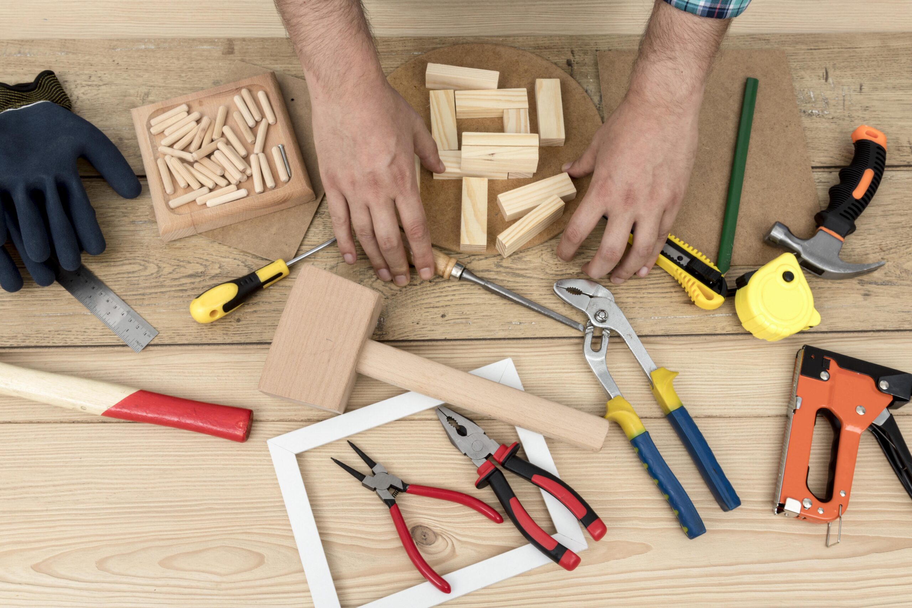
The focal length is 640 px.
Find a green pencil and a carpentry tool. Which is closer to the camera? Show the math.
Green pencil: at (736, 177), depth ≈ 62.5 cm
Carpentry tool: at (347, 352), depth ≈ 51.7 cm
Comparison: 51.7 < 62.5
Closer to the camera: carpentry tool
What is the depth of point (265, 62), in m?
0.685
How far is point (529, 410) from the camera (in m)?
0.521
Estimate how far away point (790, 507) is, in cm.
52.2
